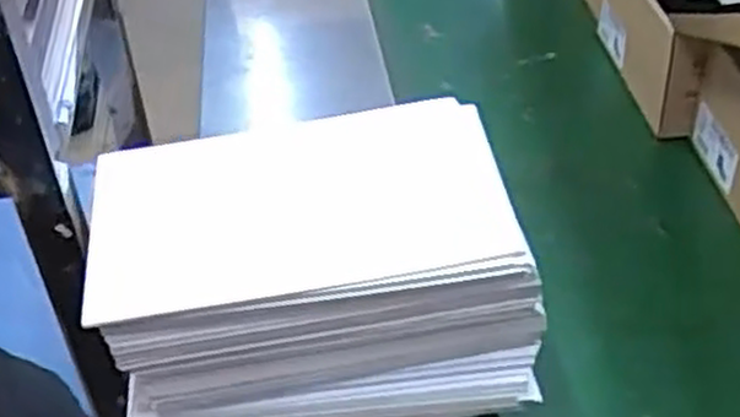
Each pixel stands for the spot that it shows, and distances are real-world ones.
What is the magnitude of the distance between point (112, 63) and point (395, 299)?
60.6cm

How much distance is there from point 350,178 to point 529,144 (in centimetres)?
35.0

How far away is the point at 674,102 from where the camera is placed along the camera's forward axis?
1013 millimetres

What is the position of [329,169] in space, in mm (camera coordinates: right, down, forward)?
(-35, -33, 779)

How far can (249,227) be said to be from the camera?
801mm

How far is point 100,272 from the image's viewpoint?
2.648ft

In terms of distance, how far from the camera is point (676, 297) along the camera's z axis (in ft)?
2.771

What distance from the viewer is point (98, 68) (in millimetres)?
1067

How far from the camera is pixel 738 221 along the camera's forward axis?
0.907 metres

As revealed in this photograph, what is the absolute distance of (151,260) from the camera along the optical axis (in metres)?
0.821

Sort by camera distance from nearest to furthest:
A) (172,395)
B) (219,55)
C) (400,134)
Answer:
(172,395), (400,134), (219,55)

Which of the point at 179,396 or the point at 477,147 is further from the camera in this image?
the point at 477,147

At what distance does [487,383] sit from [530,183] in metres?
0.353

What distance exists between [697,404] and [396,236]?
0.281m

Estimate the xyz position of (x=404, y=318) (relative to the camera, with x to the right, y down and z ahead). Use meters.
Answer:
(0.024, 0.077, 0.642)

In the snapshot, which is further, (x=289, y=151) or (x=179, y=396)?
(x=289, y=151)

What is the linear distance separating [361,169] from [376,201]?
3.1 cm

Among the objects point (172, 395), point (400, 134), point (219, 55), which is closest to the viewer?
point (172, 395)

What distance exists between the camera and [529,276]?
2.069 feet

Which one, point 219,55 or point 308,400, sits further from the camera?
point 219,55

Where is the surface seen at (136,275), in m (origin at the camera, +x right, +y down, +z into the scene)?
(-0.211, 0.061, 0.821)

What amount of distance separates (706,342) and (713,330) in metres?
0.017

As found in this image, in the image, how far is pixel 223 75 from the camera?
1188mm
